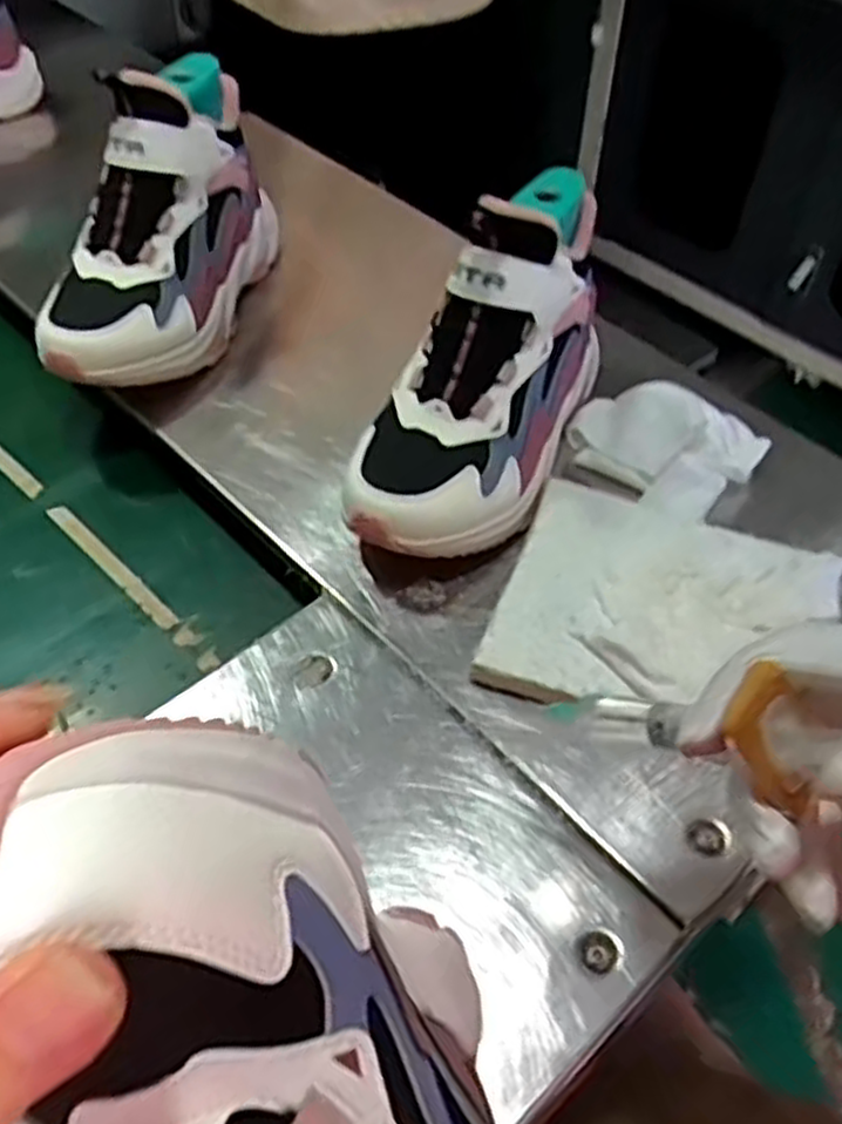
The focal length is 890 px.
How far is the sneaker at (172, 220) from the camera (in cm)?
56.2
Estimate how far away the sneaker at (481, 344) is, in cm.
48.2
